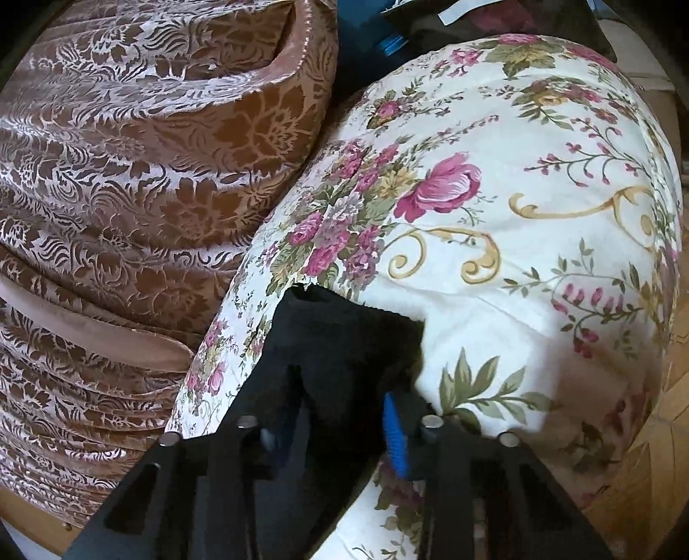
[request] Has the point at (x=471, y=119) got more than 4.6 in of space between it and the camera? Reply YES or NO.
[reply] YES
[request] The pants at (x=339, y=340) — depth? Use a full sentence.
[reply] Seen from the camera, the pants at (x=339, y=340) lies at a depth of 5 in.
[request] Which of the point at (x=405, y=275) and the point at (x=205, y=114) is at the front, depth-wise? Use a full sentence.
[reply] Looking at the point at (x=405, y=275) and the point at (x=205, y=114), the camera sits closer to the point at (x=405, y=275).
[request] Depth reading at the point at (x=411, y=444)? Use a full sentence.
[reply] The point at (x=411, y=444) sits 3 in from the camera.
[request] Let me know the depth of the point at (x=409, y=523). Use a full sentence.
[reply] Looking through the camera, the point at (x=409, y=523) is about 3 in away.
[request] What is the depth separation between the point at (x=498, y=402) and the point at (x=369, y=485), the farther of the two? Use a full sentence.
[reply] Along the optical axis, the point at (x=369, y=485) is offset behind the point at (x=498, y=402) by 1 in.
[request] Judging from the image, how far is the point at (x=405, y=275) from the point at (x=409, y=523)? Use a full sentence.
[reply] The distance of the point at (x=405, y=275) from the point at (x=409, y=523) is about 5 in.
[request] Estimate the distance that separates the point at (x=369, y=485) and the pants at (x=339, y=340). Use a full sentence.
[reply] Going straight from the point at (x=369, y=485) to the pants at (x=339, y=340) covers 3 in.
